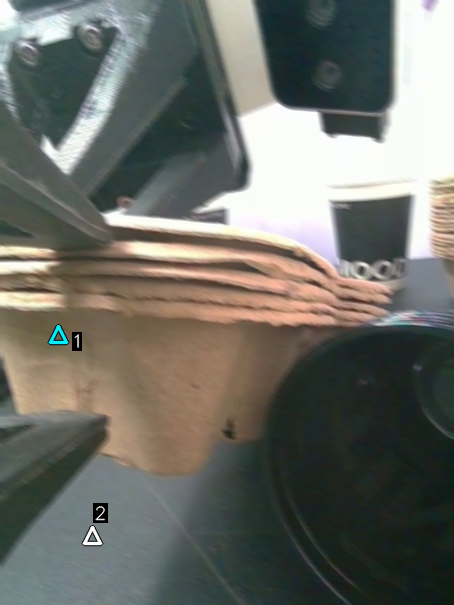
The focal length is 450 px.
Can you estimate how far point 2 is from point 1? Estimated: 0.11 m.
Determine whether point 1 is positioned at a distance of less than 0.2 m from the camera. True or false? true
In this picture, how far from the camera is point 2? I'd estimate 0.17 m.
